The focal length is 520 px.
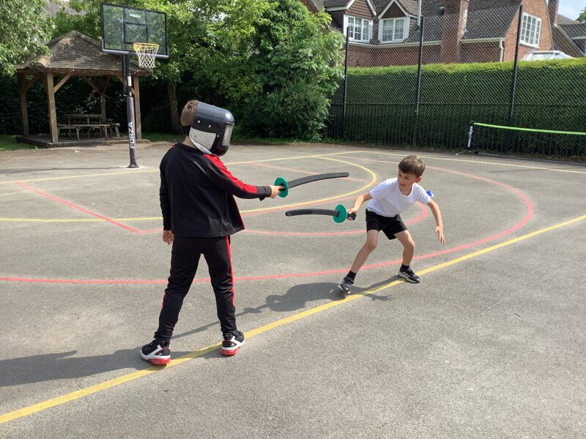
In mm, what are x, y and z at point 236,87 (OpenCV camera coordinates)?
(-2536, -5906, 23250)

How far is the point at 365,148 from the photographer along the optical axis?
2020cm

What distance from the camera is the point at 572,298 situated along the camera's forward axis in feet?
16.2

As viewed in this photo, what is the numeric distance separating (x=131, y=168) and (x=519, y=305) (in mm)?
11237

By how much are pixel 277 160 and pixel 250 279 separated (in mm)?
10673

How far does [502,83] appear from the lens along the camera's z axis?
59.4 feet

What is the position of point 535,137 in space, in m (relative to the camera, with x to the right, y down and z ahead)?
(8.13, -2.76, 17.42)

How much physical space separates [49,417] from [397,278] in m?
3.58

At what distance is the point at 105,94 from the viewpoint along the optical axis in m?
25.8

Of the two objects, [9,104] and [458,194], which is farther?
[9,104]

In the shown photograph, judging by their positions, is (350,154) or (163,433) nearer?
(163,433)

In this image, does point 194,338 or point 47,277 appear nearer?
point 194,338

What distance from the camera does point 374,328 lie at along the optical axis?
4.25 m

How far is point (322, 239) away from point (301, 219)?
1.28m

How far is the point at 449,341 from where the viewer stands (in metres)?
4.04

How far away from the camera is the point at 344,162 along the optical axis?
1586cm

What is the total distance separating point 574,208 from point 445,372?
23.1 ft

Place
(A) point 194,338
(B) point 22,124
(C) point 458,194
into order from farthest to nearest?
(B) point 22,124 → (C) point 458,194 → (A) point 194,338

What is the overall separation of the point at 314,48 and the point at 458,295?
59.7 feet

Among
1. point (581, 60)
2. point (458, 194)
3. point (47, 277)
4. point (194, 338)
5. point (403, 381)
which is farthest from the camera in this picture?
point (581, 60)

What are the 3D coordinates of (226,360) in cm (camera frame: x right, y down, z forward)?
(-47, 101, 371)

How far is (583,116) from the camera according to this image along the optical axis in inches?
648

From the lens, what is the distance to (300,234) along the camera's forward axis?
7.28m
